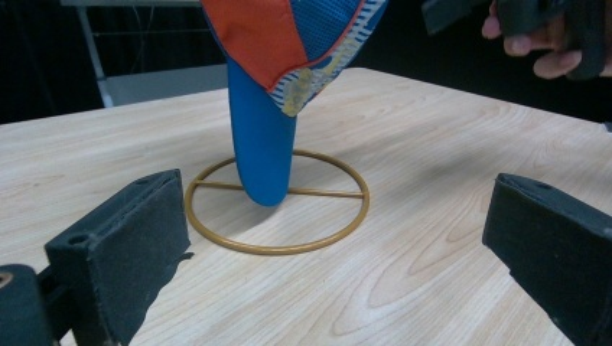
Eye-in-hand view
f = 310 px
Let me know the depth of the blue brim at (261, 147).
About 21 centimeters
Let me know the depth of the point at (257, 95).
About 20 centimeters
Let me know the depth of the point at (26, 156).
About 33 centimeters
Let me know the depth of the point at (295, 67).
About 18 centimeters
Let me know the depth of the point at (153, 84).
About 163 centimeters
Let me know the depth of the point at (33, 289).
About 5 centimeters
